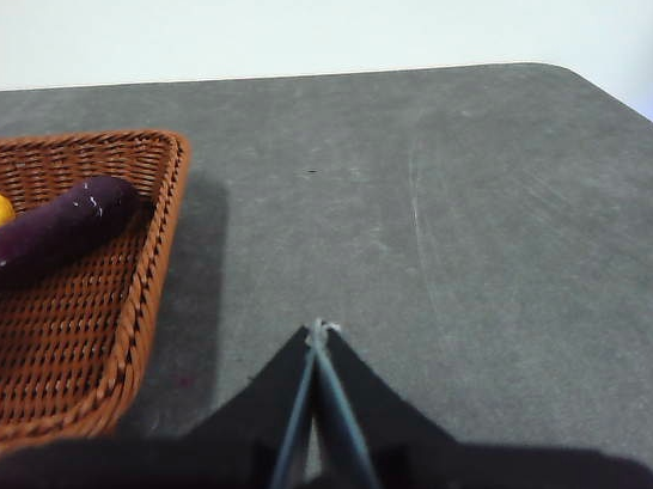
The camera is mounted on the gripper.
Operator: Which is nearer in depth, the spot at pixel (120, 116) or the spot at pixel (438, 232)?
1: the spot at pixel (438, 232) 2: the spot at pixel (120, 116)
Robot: 1
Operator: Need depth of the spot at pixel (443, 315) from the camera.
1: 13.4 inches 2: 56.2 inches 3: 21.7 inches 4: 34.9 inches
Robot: 1
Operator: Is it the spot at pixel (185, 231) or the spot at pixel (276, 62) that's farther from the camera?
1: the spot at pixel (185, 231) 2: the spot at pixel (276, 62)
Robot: 2
